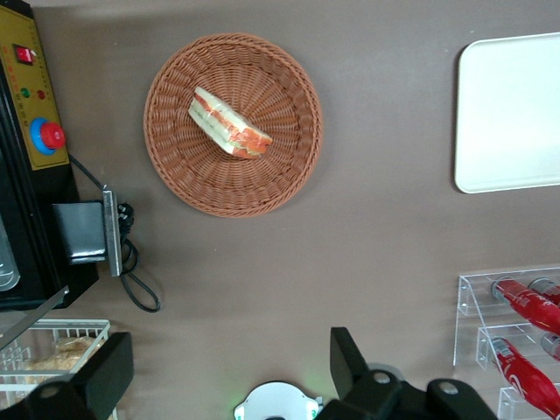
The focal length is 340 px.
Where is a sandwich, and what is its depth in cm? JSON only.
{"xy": [230, 123], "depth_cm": 49.0}
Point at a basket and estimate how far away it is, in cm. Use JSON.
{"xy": [280, 167], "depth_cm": 60.7}
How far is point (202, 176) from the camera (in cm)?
60.9
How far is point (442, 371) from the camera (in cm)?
74.8
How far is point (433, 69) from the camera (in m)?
0.584
